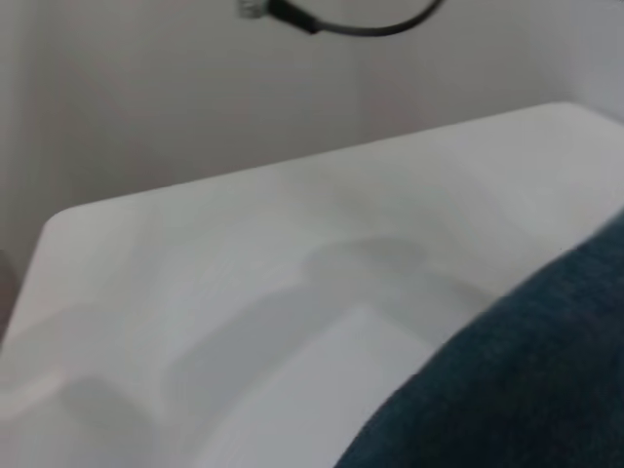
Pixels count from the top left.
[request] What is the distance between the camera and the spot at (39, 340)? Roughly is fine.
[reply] Roughly 16in from the viewpoint.
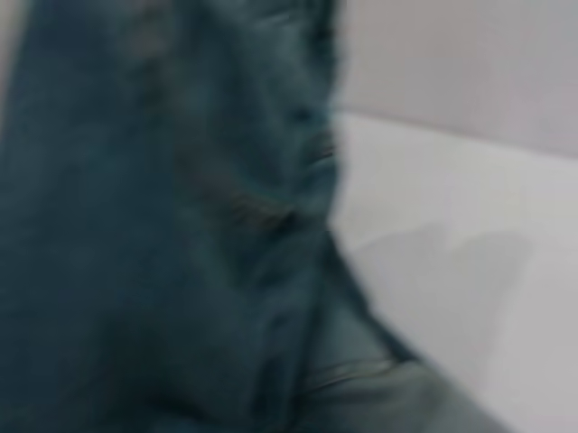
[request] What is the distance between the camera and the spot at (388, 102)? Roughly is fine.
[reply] Roughly 22in from the viewpoint.
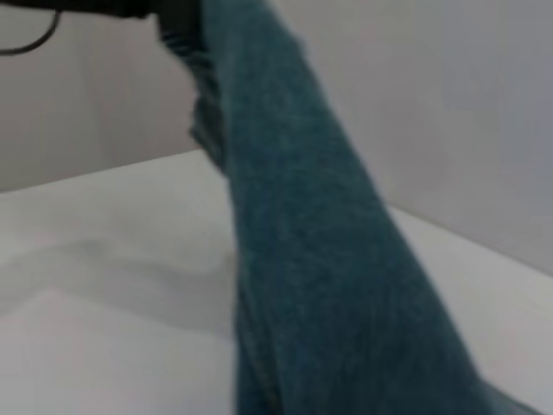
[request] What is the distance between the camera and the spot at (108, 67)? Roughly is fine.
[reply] Roughly 30in from the viewpoint.
